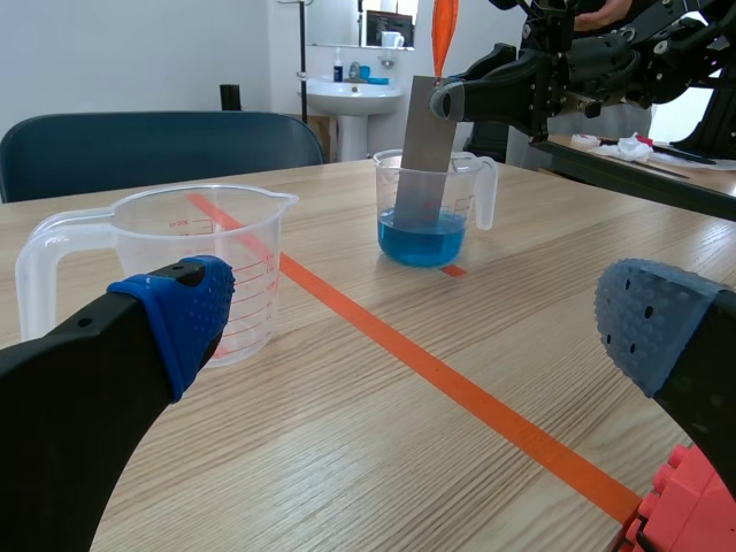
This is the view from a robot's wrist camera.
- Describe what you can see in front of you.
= Your two fingertips, with blue textured covers, are in the foreground beside a clear, empty measuring jug. Further back, another robot arm is by a jug of blue liquid with a flat grey blade standing in it. Behind them are a dark chair and a white sink against the wall.
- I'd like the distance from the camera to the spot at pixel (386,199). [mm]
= 375
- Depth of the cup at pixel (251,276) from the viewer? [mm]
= 238
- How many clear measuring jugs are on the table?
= There are two clear measuring jugs on the table.
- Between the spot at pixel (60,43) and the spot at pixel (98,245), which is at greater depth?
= spot at pixel (60,43)
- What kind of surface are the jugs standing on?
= A light wood-grain tabletop.
